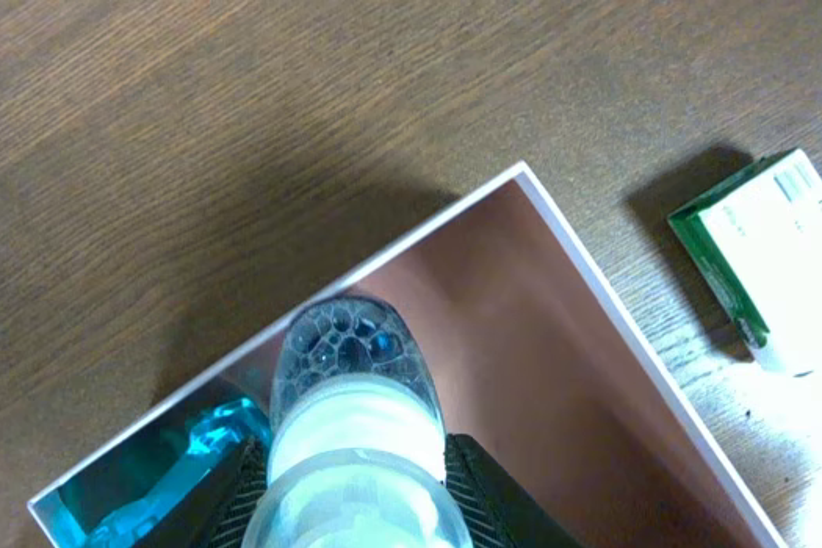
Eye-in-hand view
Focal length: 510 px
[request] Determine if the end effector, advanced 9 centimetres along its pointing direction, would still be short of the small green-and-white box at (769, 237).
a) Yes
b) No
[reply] a
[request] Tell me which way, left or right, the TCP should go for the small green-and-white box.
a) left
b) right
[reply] b
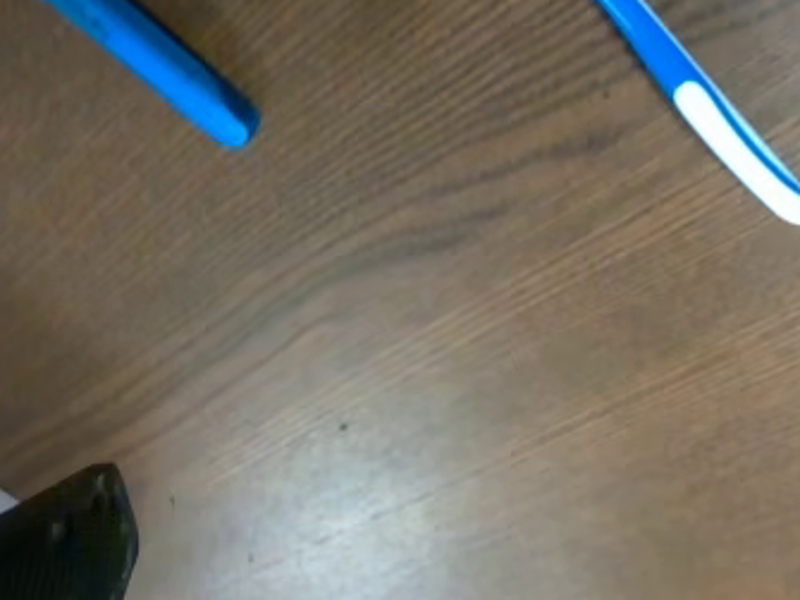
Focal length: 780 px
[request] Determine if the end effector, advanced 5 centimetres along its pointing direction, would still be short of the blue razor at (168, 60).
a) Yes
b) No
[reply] a
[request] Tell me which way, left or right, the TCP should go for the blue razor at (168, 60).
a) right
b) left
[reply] b
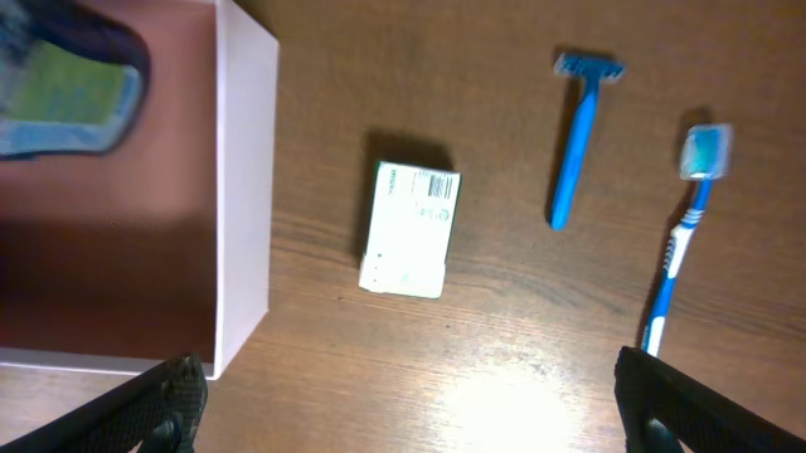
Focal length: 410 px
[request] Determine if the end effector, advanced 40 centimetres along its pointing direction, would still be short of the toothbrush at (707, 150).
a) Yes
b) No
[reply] b
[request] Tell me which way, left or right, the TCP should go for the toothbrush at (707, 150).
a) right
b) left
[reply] a
